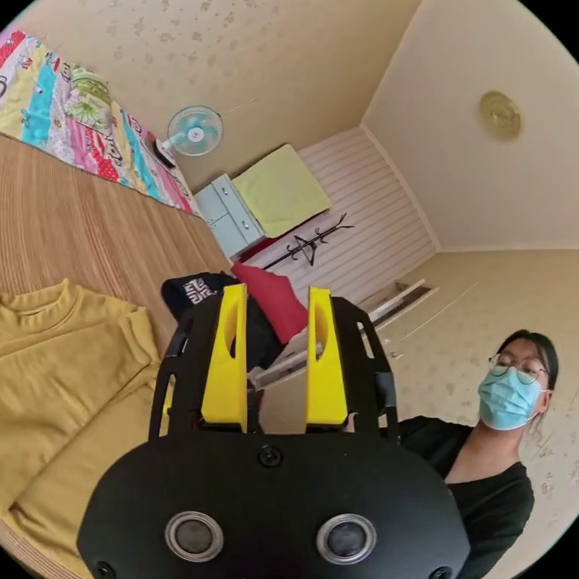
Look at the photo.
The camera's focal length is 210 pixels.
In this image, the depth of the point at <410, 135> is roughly 2.35 meters.
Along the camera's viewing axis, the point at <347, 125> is 2.86 meters out.
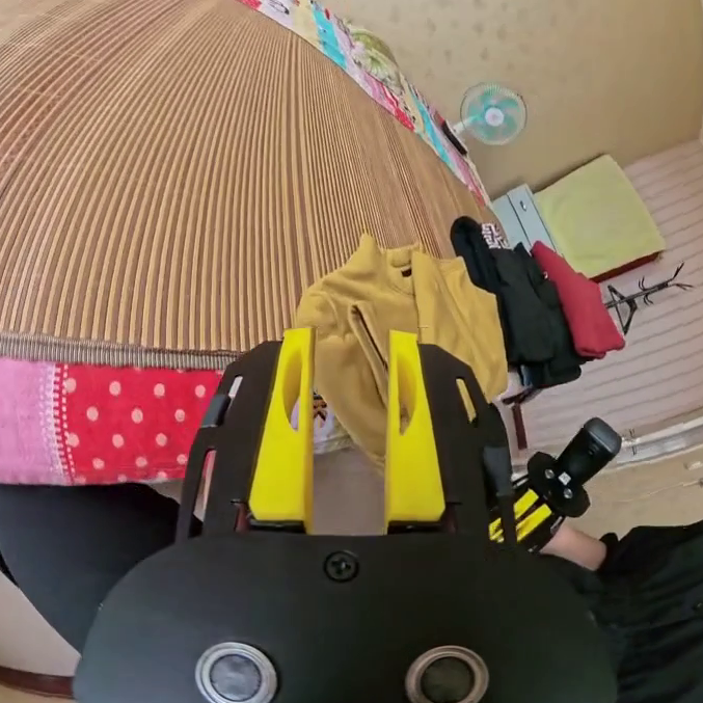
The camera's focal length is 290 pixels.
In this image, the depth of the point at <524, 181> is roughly 2.32 meters.
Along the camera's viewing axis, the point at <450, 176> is 1.12 meters out.
